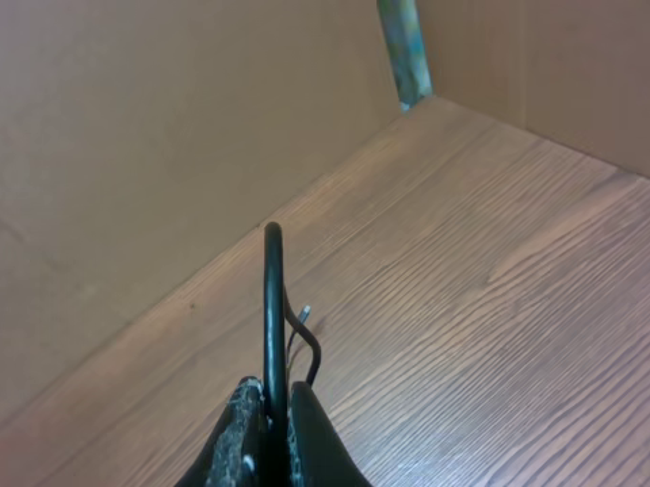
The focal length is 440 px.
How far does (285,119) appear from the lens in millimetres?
749

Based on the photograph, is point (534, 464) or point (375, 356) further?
point (375, 356)

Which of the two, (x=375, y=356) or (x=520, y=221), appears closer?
(x=375, y=356)

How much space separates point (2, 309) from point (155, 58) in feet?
1.477

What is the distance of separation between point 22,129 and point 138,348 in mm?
399

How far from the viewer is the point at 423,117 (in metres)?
0.858

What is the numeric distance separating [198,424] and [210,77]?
0.507 meters

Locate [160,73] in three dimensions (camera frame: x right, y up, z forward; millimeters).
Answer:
(-231, 238, 594)

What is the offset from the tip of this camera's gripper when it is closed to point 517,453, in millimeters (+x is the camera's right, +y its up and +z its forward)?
(210, -187, 385)

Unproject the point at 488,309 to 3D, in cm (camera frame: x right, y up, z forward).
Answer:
(20.8, -8.5, 58.6)

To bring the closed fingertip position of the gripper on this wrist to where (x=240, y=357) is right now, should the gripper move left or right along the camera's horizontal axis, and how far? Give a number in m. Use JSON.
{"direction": "left", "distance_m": 0.122}

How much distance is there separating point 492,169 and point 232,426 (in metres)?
0.726

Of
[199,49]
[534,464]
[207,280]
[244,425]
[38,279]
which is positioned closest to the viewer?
[244,425]

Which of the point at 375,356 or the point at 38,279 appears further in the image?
the point at 38,279

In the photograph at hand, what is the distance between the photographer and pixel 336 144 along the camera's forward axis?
842 mm

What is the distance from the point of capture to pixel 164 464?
596mm

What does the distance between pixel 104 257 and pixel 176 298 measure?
151 mm

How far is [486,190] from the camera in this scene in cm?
70.2

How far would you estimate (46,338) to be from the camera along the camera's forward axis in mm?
705

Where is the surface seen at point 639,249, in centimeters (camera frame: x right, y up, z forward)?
(38.3, -0.7, 57.0)

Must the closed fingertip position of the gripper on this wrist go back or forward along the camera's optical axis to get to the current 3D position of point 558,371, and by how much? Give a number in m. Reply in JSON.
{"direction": "forward", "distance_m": 0.421}

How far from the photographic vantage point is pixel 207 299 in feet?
2.485

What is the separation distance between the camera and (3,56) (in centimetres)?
48.4

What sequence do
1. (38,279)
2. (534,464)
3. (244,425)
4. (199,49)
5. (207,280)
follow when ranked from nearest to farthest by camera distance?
(244,425)
(534,464)
(199,49)
(38,279)
(207,280)

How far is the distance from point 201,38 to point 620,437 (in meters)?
0.685

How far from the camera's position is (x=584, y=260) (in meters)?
0.584

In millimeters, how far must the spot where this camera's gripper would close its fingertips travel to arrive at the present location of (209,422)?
588
